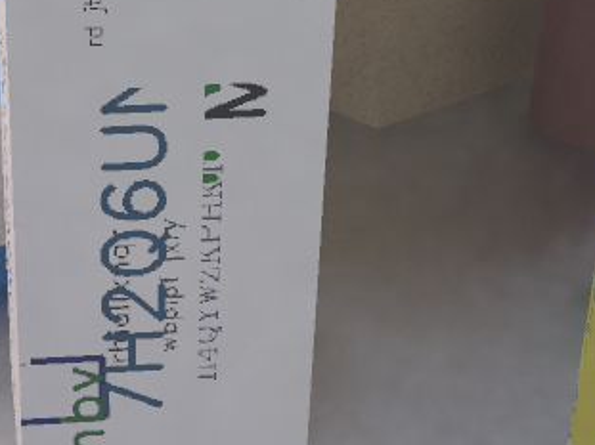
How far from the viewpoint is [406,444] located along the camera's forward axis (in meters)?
0.44

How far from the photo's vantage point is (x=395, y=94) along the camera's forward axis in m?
0.65

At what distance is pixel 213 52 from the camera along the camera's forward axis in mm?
329

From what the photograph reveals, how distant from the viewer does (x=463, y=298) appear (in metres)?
0.52

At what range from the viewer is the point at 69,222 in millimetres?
339

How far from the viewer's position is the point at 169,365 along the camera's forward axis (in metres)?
0.36
